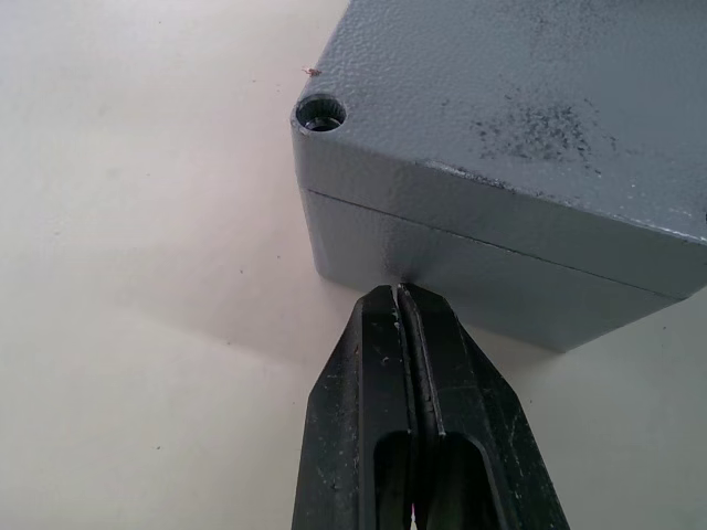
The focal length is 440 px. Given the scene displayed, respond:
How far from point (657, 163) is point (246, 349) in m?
0.092

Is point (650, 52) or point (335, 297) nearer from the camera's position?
point (650, 52)

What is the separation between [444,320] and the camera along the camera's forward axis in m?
0.069

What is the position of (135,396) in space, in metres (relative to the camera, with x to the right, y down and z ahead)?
(-0.052, 0.032, 0.103)

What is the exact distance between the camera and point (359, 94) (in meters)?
0.067

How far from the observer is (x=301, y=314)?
0.367 feet

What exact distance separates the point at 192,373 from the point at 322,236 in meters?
0.048

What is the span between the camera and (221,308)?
4.42 inches

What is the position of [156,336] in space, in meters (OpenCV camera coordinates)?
(-0.050, 0.018, 0.109)

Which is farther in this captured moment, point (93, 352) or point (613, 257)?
point (93, 352)

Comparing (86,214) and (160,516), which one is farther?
(86,214)

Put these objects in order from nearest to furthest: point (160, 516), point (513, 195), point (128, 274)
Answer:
1. point (513, 195)
2. point (160, 516)
3. point (128, 274)

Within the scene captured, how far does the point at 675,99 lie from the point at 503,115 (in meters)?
0.033

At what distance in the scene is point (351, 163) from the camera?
0.066 m

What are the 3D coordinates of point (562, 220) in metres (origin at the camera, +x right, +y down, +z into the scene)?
(0.031, -0.006, 0.063)

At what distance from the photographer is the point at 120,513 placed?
93 millimetres

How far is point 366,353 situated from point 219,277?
0.205ft

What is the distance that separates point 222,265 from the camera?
0.386 ft

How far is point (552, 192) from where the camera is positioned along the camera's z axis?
0.061m

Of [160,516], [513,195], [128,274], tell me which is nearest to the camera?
[513,195]

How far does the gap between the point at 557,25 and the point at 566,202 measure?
0.040 m

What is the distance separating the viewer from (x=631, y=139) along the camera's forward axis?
0.220ft

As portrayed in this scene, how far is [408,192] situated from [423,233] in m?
0.011
